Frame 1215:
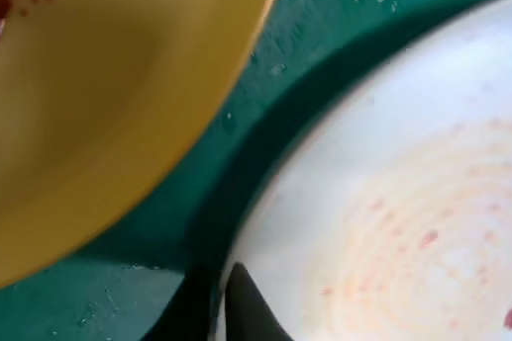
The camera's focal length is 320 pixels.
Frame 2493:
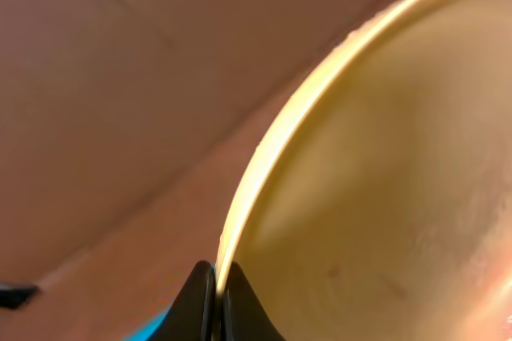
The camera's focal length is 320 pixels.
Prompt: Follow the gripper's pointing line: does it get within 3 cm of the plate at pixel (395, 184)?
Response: No

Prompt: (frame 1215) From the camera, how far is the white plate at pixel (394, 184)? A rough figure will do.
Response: 10 cm from the camera.

